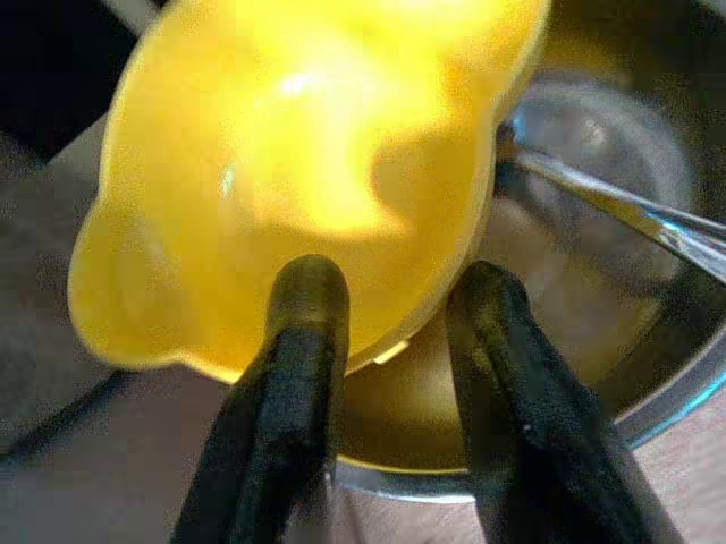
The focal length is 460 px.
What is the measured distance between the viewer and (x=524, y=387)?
2.51 inches

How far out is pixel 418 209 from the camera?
0.141 m

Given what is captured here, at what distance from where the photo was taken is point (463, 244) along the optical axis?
0.311 feet

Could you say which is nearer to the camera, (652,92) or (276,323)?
(276,323)

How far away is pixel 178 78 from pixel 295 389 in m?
0.125

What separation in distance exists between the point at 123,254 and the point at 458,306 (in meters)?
0.114

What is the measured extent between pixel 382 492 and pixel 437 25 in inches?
4.70

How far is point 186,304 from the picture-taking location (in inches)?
5.87

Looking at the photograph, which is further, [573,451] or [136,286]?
[136,286]

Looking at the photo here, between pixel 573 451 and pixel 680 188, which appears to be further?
pixel 680 188

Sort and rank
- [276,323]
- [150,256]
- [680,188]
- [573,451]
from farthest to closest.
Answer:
[150,256] > [680,188] > [276,323] > [573,451]

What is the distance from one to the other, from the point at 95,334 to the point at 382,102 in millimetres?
115

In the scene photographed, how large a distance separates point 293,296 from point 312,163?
0.273 ft

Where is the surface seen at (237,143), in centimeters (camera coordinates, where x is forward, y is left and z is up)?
(16.3, 4.5, 4.7)

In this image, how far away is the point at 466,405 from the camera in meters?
0.082

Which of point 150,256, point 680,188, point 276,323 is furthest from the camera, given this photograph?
point 150,256

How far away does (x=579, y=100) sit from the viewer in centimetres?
15.3

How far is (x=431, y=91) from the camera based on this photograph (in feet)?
0.443

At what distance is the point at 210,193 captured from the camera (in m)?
0.162

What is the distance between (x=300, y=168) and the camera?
16.0 cm

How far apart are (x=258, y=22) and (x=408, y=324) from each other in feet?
0.358

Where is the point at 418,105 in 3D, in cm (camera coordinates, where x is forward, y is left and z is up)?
(14.0, -1.7, 5.2)

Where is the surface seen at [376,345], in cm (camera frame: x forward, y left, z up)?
(9.9, -0.3, -1.6)
